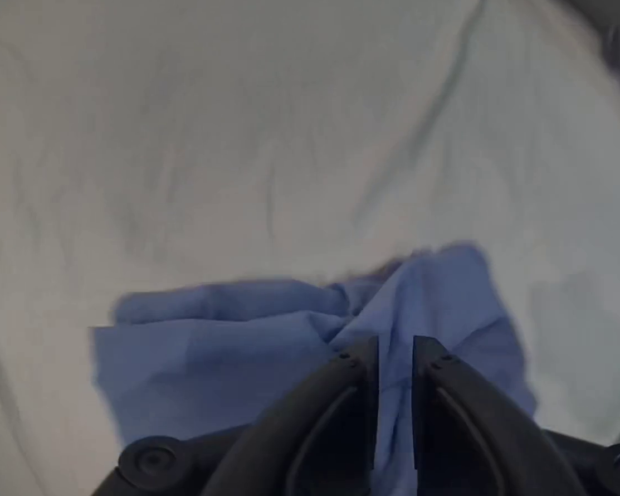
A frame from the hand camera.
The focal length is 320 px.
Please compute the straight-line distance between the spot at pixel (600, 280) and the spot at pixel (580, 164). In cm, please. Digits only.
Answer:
14.0
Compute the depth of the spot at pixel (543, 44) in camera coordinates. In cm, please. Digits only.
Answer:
33.4
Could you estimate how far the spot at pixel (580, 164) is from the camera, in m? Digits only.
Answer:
0.251
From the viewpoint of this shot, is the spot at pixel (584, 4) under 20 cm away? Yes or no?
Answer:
No
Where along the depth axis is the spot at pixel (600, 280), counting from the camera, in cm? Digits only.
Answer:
20.7
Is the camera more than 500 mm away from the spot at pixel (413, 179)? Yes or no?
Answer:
No
